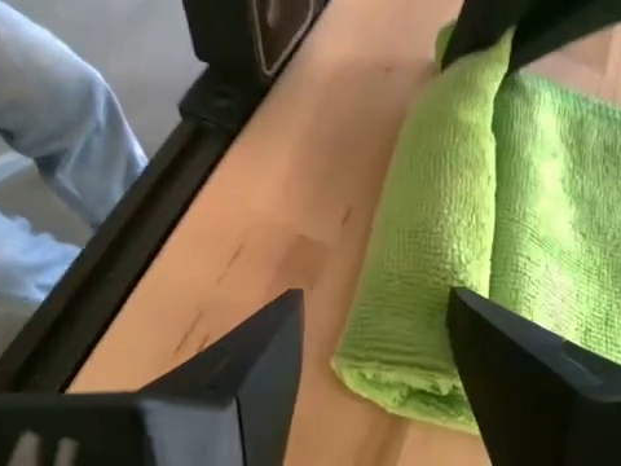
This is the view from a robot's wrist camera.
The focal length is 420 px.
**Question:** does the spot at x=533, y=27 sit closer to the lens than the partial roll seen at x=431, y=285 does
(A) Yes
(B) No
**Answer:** B

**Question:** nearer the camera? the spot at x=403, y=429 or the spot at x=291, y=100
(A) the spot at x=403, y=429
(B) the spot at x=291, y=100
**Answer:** A

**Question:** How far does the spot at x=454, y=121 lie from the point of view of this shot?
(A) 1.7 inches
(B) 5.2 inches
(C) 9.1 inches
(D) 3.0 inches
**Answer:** B

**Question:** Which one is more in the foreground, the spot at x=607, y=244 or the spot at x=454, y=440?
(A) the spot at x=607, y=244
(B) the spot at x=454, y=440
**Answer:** B

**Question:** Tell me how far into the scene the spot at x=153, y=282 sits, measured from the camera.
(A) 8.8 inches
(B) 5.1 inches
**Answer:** B

